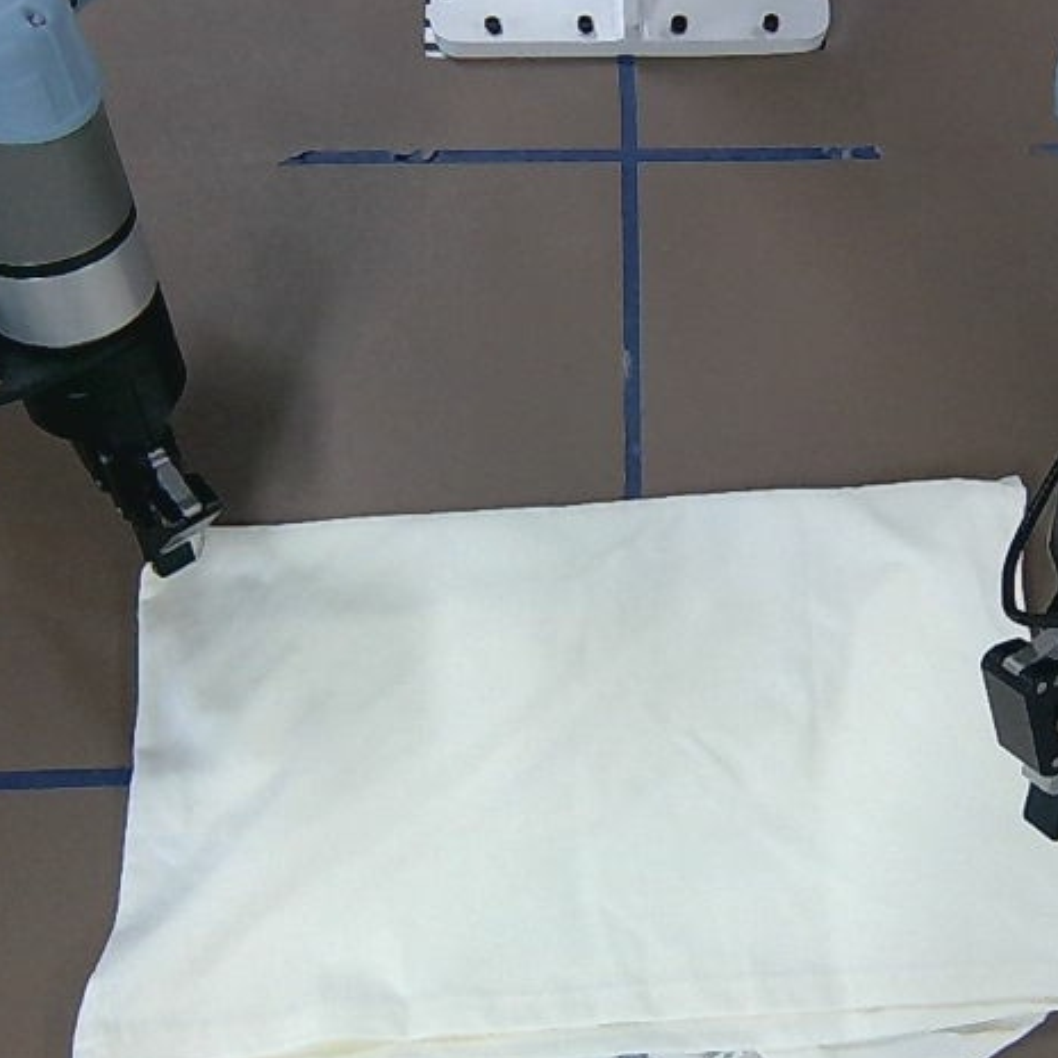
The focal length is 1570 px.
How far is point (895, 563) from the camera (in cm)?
85.1
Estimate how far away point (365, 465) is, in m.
0.899
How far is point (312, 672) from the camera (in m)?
0.822
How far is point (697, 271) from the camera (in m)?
0.966
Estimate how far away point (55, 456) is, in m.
0.888
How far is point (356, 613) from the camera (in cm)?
83.8
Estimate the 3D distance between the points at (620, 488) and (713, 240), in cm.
18.2
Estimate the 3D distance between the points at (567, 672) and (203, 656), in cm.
19.1
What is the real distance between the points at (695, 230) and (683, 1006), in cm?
46.9
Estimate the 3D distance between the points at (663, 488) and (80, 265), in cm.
34.4
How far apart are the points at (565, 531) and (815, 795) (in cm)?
20.0
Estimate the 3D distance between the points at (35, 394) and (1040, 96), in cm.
65.0
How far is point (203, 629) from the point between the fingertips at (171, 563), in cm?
4.6
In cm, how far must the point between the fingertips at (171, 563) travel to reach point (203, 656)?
6.3
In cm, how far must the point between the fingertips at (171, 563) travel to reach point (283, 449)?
9.1
